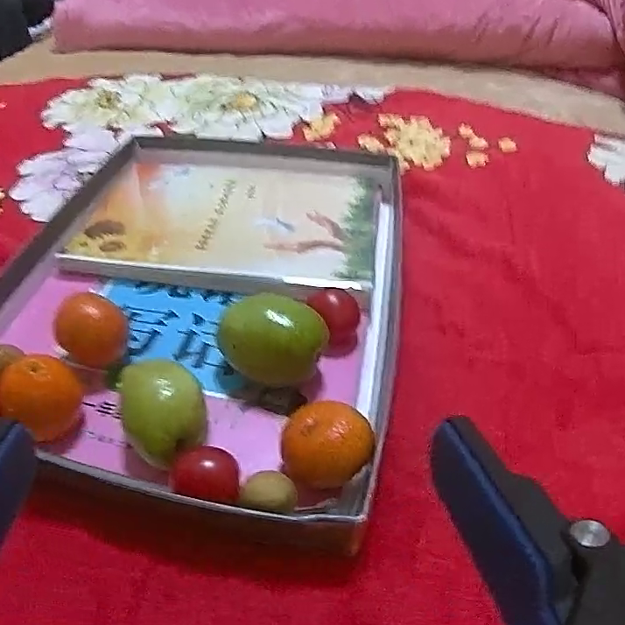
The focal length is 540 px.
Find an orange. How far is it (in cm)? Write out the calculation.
Pixel: (326, 440)
Endpoints: (281, 445), (375, 445)
Span in the image = 375 - 281 = 94 px
Physical span ≈ 3.8 cm
Distance = focal length * physical span / span in the image = 540 * 3.8 / 94 = 21.8 cm
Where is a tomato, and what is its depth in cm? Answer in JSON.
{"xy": [205, 472], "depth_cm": 20.1}
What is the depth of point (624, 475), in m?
0.190
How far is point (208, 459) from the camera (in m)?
0.205
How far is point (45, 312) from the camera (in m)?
0.320
